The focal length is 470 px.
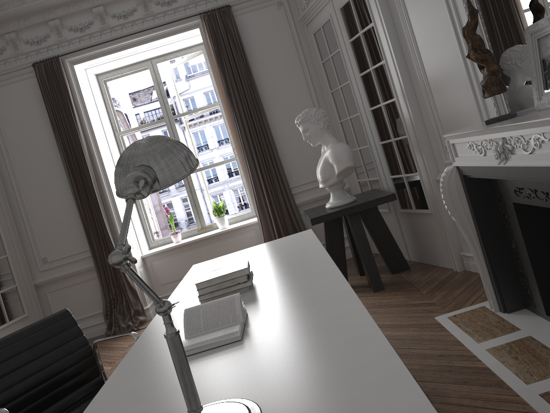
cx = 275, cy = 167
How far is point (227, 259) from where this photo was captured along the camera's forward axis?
3.24m

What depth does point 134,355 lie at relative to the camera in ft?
5.84

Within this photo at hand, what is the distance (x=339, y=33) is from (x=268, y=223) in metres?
2.17

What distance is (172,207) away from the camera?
349 inches

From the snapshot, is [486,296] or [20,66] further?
[20,66]

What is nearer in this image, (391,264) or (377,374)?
(377,374)

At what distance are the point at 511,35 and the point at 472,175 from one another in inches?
31.4

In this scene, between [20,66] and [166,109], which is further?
[166,109]

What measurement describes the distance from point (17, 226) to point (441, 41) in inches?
190

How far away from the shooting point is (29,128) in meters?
5.37

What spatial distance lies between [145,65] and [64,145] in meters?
1.46

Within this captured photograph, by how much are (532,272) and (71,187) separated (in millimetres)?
4542

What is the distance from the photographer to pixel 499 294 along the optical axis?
2883 mm

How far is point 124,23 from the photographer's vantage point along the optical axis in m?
5.34

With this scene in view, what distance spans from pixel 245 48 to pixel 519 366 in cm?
417

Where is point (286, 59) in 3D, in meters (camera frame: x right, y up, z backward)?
(0.13, 1.24, -5.41)

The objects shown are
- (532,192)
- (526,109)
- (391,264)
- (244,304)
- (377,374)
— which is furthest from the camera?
(391,264)

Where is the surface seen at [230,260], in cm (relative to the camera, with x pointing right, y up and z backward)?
(-30, -62, -319)

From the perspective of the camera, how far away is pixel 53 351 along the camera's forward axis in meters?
2.05

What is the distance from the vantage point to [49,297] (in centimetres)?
537

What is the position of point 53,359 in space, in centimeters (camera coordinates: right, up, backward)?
(-95, -82, -203)

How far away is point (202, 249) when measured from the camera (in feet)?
18.9

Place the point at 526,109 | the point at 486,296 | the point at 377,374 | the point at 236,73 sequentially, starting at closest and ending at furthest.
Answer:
the point at 377,374, the point at 526,109, the point at 486,296, the point at 236,73
